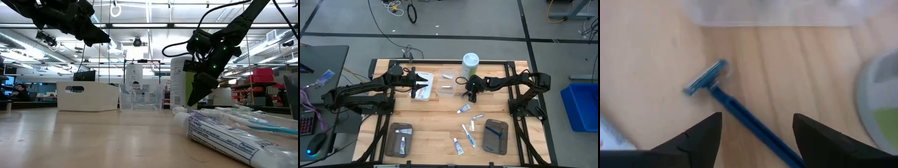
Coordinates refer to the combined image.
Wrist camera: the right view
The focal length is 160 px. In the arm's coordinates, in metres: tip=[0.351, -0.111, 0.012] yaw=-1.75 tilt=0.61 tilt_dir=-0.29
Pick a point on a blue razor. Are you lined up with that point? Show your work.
Blue razor: at (736, 108)
Spot straight below the gripper: (756, 120)
Gap right in the picture ≈ -0.017 m
Gap up in the picture ≈ 0.009 m
Picture right, in the arm's axes = (cos(yaw), sin(yaw)) = (cos(-1.75), sin(-1.75)) = (-0.178, -0.984)
Picture up, in the arm's axes = (-sin(yaw), cos(yaw)) = (0.984, -0.178)
Move = gap right × picture right + gap up × picture up = -0.017 × (-0.178, -0.984) + 0.009 × (0.984, -0.178) = (0.012, 0.015) m
Goal = tip + move = (0.351, -0.111) + (0.012, 0.015) = (0.363, -0.096) m
Length of the move = √(0.012² + 0.015²) = 0.019 m
Lined up (within 0.02 m)? 0.019 < 0.02, so yes
